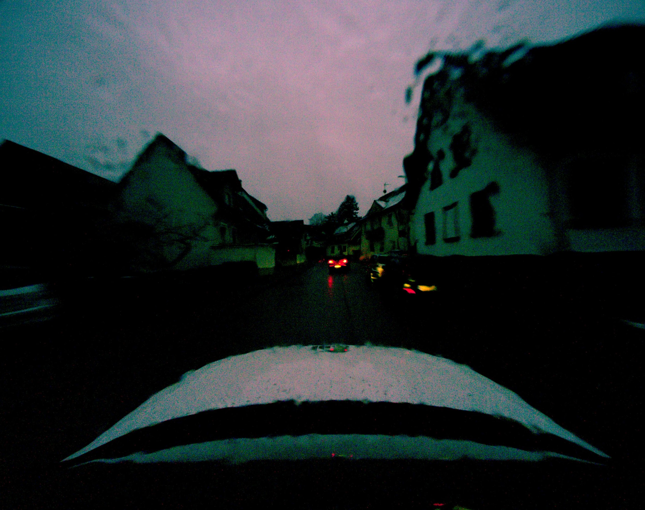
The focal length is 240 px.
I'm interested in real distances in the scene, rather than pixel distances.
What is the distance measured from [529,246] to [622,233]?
2.12 metres

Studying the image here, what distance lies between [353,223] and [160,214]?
147 feet

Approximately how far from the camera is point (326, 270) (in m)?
19.8

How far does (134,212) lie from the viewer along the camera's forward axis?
53.0ft

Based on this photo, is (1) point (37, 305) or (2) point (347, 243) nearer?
(1) point (37, 305)

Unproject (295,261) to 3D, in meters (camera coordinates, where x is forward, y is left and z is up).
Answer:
(32.75, 4.25, -1.12)

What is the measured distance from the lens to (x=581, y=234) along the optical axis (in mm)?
6222

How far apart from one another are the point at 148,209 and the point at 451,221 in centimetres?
1834

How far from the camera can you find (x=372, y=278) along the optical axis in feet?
40.7

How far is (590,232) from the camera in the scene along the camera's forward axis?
620 centimetres

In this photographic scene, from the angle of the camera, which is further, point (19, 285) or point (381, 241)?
point (381, 241)

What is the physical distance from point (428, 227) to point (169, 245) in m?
16.5

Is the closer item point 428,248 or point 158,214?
point 428,248

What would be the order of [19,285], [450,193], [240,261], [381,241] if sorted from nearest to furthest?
1. [19,285]
2. [450,193]
3. [240,261]
4. [381,241]

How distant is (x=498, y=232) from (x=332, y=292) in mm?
6097

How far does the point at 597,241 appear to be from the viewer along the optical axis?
6.19 m

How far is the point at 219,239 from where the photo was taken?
16.9 meters

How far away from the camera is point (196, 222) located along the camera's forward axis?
16.1 metres

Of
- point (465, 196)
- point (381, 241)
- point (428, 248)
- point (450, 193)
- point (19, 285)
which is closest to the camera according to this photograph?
point (19, 285)

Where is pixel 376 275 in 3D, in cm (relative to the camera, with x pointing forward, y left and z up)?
(1200, -244, -106)

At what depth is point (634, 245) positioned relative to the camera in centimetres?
615

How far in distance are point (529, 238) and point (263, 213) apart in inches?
1242

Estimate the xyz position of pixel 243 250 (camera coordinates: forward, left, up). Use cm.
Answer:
(1555, 539, 22)
